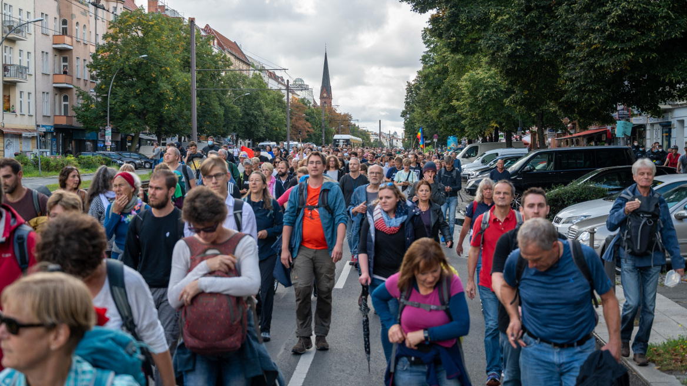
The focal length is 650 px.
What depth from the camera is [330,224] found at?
6.37 m

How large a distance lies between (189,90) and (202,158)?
47.6 metres

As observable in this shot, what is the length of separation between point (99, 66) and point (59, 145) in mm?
7759

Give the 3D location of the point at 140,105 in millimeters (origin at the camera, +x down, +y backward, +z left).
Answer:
(-7040, -52781, 16332)

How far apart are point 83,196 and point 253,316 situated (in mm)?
4050

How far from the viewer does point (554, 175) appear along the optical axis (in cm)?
2030

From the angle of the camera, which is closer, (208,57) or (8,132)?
(8,132)

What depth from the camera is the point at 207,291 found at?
330 centimetres

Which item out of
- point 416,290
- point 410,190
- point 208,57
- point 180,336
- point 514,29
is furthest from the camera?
point 208,57

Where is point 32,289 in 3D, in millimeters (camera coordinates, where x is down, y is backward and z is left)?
(280, -1896, 900)

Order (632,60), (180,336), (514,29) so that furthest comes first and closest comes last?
(514,29), (632,60), (180,336)

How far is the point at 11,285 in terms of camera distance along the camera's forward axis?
6.40 feet

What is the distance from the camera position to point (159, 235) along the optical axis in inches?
181

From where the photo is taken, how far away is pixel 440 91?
1892 inches

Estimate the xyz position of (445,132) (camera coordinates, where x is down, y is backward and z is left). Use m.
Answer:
(-4.69, -50.41, -7.86)

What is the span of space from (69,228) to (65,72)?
58.4 metres

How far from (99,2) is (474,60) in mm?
42494

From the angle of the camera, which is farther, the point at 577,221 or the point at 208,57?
the point at 208,57

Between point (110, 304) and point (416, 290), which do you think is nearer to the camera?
point (110, 304)

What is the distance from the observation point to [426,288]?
366 centimetres

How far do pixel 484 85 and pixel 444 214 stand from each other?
2208cm

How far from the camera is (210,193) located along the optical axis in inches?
138

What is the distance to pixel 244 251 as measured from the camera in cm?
353
